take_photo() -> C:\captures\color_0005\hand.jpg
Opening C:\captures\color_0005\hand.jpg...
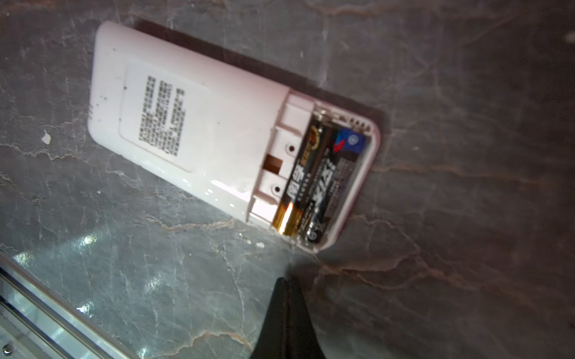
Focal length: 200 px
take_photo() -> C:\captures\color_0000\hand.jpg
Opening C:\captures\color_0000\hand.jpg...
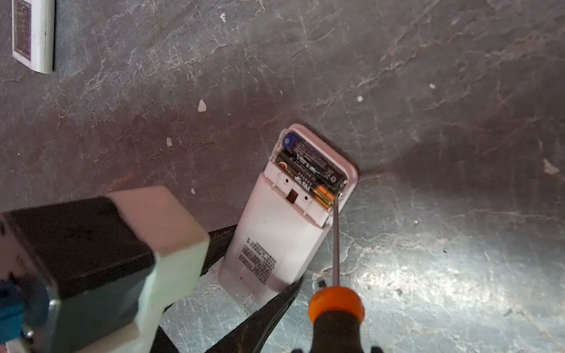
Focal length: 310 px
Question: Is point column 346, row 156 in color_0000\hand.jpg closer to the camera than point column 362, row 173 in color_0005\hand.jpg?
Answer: No

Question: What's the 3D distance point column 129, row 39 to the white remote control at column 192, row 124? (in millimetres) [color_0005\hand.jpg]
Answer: Approximately 44 millimetres

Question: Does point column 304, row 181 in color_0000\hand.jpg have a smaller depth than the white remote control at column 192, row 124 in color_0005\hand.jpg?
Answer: No

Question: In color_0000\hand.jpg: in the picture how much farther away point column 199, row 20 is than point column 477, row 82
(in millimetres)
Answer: Approximately 102 millimetres

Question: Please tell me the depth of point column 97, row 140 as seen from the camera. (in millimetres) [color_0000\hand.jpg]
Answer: Approximately 337 millimetres

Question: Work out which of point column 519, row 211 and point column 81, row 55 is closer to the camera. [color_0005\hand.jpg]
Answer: Point column 519, row 211

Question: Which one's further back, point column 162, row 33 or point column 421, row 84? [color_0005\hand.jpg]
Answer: Point column 162, row 33

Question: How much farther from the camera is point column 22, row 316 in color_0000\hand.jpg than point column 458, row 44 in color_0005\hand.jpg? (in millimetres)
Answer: 22 millimetres

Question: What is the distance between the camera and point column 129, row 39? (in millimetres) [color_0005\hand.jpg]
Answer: Approximately 84 millimetres

